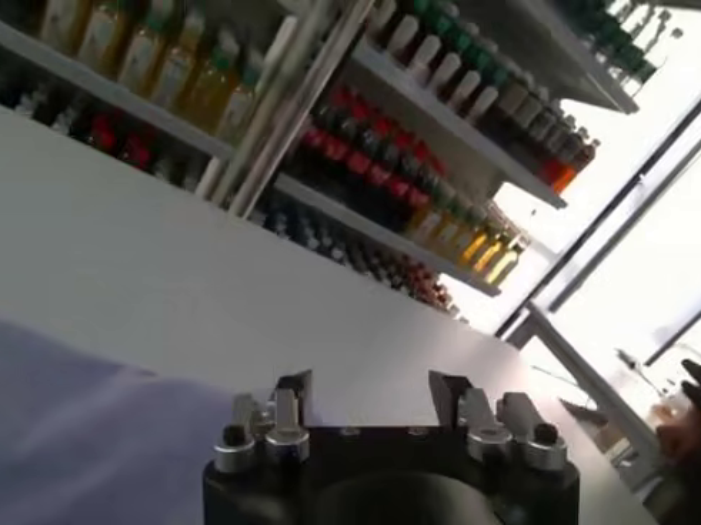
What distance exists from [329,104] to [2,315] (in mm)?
935

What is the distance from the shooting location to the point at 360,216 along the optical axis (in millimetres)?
1277

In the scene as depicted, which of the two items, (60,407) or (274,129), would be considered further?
(274,129)

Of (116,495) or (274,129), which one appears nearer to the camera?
(116,495)

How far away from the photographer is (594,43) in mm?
1324

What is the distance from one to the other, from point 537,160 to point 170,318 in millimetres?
1327

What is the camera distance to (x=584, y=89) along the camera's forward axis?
1.554 meters

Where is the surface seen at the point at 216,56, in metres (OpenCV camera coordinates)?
(-0.290, -0.445, 1.012)

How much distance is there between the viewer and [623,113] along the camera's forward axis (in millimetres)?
1472

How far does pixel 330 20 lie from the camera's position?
0.934 m

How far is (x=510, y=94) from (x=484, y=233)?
1.338ft

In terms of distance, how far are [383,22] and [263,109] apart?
34.7cm

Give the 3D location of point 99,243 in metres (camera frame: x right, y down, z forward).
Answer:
(-0.225, -0.017, 0.418)

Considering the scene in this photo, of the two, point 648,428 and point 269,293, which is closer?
point 269,293

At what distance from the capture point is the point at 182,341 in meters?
0.381

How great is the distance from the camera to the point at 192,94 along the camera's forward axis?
1.033 m

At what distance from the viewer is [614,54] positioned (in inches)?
52.20
